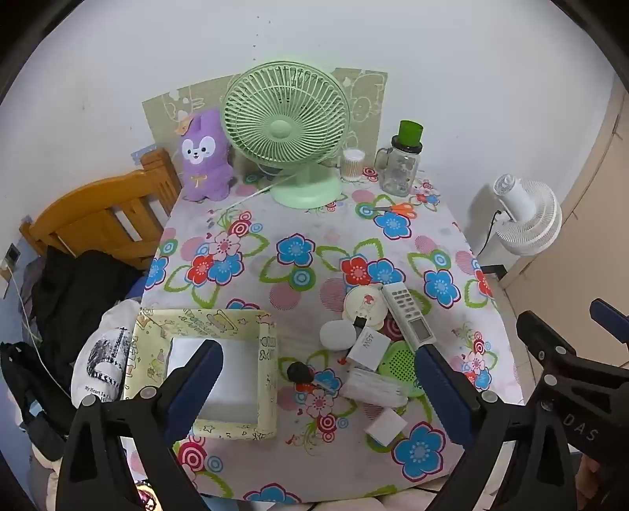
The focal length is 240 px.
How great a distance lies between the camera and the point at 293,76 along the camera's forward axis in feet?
0.846

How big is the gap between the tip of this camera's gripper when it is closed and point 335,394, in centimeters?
23.4

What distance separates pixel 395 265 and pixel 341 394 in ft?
0.841

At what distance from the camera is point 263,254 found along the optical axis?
45.5 centimetres

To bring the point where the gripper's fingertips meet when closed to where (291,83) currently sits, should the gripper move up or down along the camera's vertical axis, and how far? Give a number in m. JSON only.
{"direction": "up", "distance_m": 0.308}

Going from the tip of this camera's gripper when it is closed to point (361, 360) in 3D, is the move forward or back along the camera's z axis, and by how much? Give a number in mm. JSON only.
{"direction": "forward", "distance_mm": 191}

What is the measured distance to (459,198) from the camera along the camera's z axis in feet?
2.489

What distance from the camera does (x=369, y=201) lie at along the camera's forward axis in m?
0.543

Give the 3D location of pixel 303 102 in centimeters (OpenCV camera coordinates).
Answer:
(-2.0, -25.0, 28.5)

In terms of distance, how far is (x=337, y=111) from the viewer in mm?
313

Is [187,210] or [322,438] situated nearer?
[322,438]

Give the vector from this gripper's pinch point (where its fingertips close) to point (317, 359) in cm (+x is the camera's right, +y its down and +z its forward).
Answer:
(0.1, 9.2, 21.8)

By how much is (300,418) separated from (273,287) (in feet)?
0.731

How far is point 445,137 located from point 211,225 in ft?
2.241

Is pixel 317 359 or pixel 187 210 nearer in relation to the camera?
pixel 317 359

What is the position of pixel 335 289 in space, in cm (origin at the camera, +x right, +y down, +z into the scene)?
(3.3, 2.5, 41.4)

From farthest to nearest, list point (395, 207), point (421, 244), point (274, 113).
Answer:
point (395, 207)
point (421, 244)
point (274, 113)

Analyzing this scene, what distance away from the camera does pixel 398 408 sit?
11.91 inches

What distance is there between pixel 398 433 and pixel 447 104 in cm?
74.5

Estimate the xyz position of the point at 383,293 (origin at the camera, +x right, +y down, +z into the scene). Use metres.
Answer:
(0.110, 0.032, 0.389)

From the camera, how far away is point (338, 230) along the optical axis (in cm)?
49.0

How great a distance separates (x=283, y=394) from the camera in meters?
0.318

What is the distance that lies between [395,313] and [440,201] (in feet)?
1.237

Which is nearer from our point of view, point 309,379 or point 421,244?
point 309,379

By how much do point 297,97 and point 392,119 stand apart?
1.171 feet

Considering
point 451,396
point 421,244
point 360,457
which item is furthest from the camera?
point 421,244

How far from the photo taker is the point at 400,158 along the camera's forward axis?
18.73 inches
